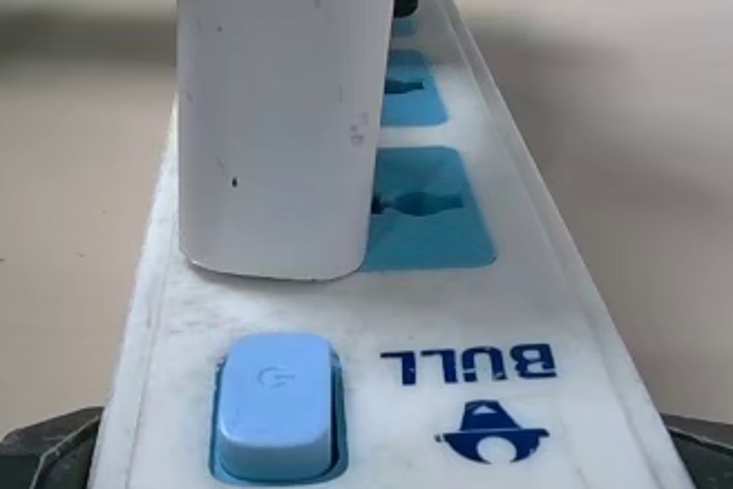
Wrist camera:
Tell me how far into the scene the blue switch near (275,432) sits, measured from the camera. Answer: about 7.6 cm
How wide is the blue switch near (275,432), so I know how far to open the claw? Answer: about 1.0 cm
